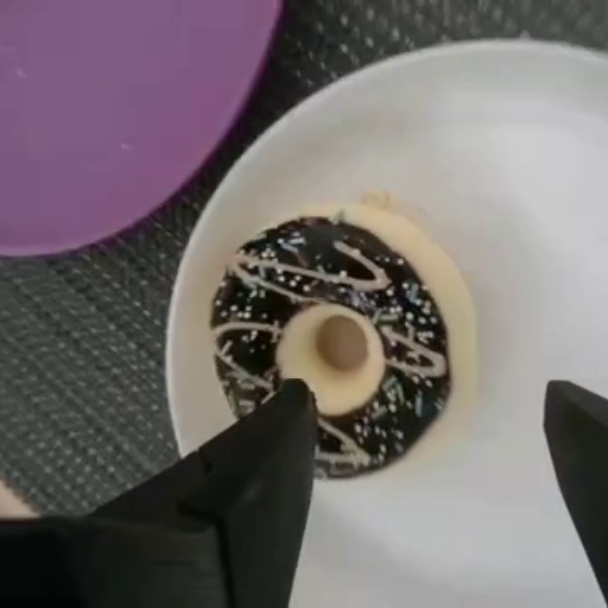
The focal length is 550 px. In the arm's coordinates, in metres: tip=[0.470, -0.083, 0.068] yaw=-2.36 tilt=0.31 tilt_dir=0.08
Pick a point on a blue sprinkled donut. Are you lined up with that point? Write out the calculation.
Blue sprinkled donut: pixel (316, 262)
Spot straight below the gripper: (452, 356)
Error right in the image ~ -0.036 m
Error up in the image ~ 0.025 m
Image right, in the arm's axes = (cos(yaw), sin(yaw)) = (cos(-2.36), sin(-2.36)) = (-0.710, -0.704)
Image up, in the arm's axes = (-sin(yaw), cos(yaw)) = (0.704, -0.710)
Move = error right * image right + error up * image up = -0.036 * (-0.710, -0.704) + 0.025 * (0.704, -0.710) = (0.043, 0.008) m
Target = tip + move = (0.470, -0.083) + (0.043, 0.008) = (0.513, -0.075) m
Length of the move = sqrt(0.043**2 + 0.008**2) = 0.044 m
Lined up (within 0.02 m)? 0.044 >= 0.02, so no
